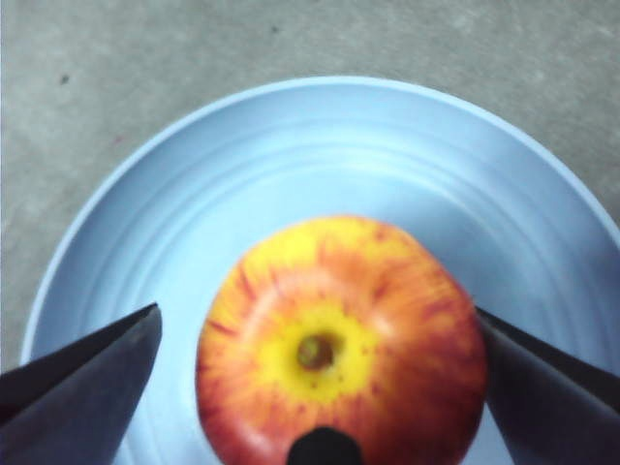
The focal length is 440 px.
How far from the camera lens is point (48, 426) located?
0.082 meters

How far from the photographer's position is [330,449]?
0.064m

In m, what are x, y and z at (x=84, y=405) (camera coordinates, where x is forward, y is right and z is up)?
(0.092, -0.049, -0.037)

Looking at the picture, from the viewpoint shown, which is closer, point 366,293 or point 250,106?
point 366,293

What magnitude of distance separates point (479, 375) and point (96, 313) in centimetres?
12.6

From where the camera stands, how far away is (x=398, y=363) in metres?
0.091

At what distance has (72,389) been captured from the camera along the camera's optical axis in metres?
0.088

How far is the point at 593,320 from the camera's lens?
0.151 metres

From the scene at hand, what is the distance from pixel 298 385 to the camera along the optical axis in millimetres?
91

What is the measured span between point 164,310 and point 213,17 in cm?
13.1

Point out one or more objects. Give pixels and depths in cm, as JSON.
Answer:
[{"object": "apple", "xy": [338, 339], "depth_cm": 9.4}]

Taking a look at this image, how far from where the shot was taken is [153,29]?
0.654 ft

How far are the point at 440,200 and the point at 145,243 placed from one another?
10.8 cm

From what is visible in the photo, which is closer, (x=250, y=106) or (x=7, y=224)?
(x=250, y=106)

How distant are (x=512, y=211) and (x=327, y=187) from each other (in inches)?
2.59

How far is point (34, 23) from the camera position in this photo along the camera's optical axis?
206 mm

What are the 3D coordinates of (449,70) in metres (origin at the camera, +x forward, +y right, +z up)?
(0.182, 0.055, 0.067)
